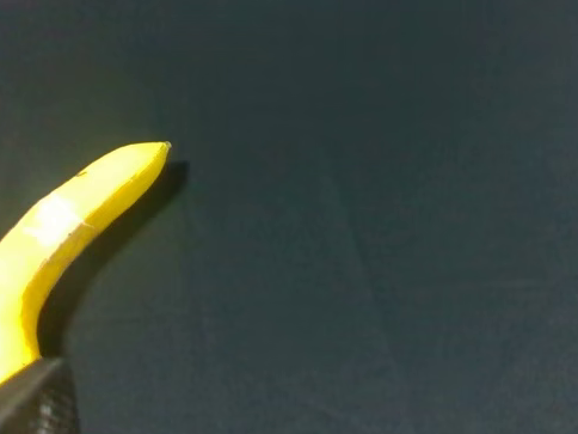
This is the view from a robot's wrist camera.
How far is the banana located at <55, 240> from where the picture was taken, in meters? 0.424 m
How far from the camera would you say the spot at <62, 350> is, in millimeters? 412 mm
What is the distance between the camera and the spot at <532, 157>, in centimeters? 49.8 cm
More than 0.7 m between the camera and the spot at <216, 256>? No
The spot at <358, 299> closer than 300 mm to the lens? No
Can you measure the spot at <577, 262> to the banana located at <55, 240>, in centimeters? 30.9 cm
